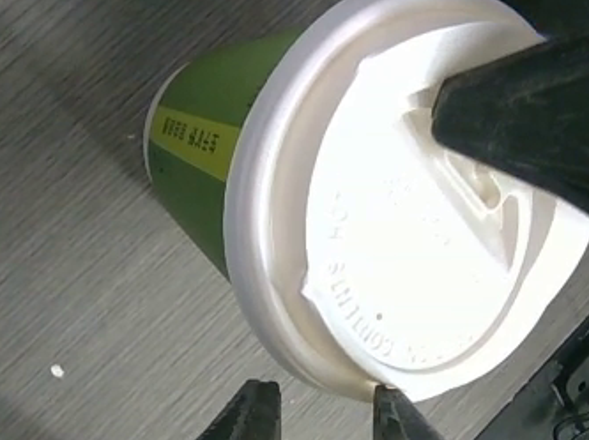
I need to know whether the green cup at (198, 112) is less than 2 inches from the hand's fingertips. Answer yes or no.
No.
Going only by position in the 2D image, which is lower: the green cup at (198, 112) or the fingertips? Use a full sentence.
In the 2D image, the fingertips appear lower than the green cup at (198, 112).
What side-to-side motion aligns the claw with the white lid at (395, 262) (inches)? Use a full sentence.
Measured sideways from the fingers, the position of the white lid at (395, 262) is 0.6 inches right.
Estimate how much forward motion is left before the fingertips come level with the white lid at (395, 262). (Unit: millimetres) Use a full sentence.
Moving straight along its axis, the tool tip reaches the level of the white lid at (395, 262) after 15 millimetres.
